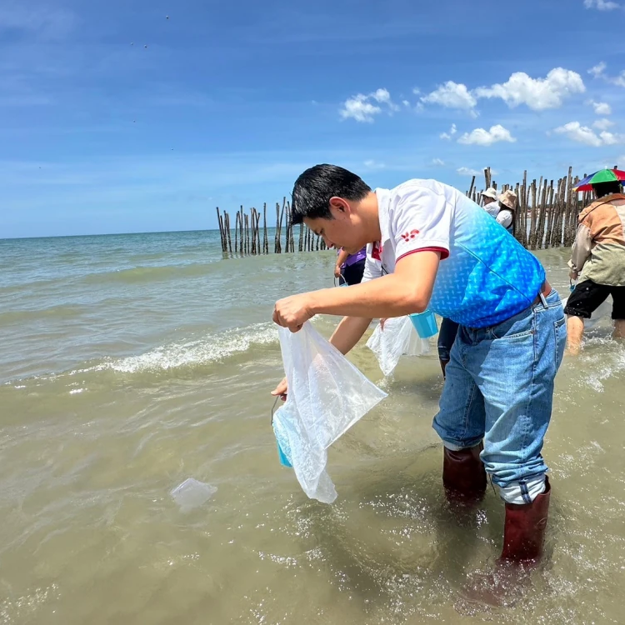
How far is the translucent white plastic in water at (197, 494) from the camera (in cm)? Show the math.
Opposite edges: (182, 511), (214, 486)
True size ≈ 21.9 cm
Apparent size = √((214 − 182)² + (511 − 486)²) = 41 px
Focal length ≈ 480 px
Depth = focal length × true size ÷ apparent size = 480 × 21.9 ÷ 41 = 256.4 cm
